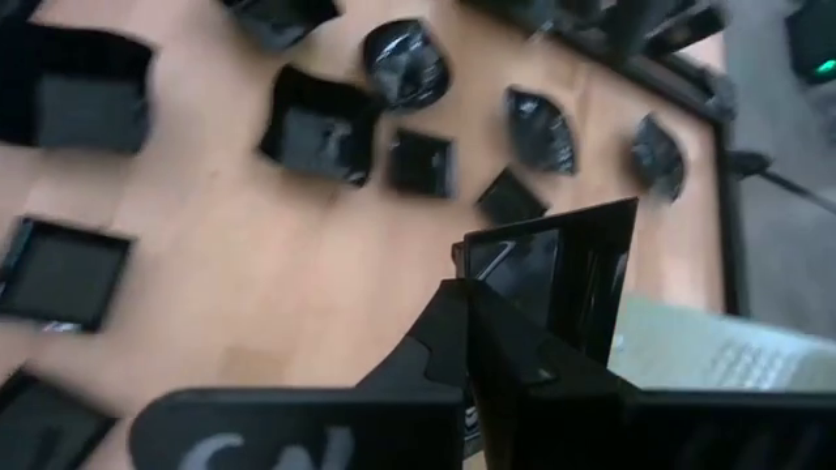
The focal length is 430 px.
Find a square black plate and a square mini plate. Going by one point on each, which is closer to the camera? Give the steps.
Square black plate: at (62, 266), depth ≈ 26.1 cm
Square mini plate: at (422, 156), depth ≈ 38.5 cm
Compare the depths: 26.1 < 38.5
Closer to the camera: square black plate
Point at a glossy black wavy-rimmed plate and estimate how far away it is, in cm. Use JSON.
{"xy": [277, 21], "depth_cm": 35.3}
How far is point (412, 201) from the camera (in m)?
0.380
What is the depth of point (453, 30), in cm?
45.2
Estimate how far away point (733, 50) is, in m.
2.411
